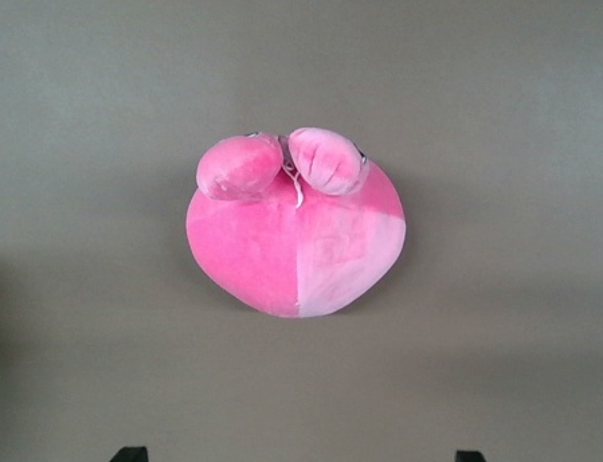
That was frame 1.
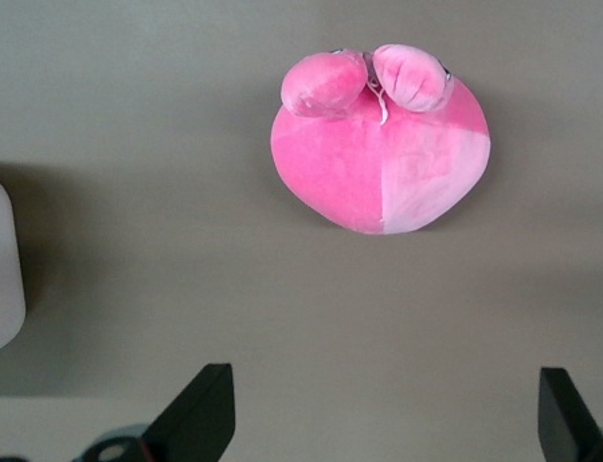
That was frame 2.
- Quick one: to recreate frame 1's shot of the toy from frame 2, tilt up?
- yes
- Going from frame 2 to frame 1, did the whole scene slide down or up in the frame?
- down
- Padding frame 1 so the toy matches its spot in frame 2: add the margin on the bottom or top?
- bottom
